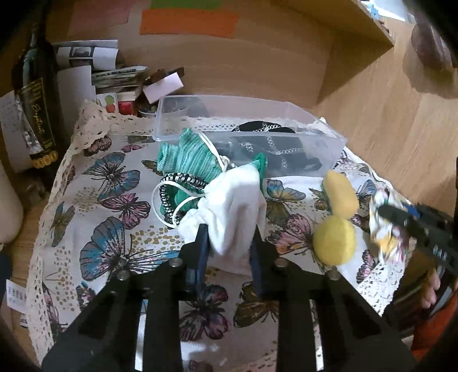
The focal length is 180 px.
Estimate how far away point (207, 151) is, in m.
0.139
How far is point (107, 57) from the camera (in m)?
0.156
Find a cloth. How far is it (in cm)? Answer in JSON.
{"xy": [232, 205], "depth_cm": 10.4}
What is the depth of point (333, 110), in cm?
42.8
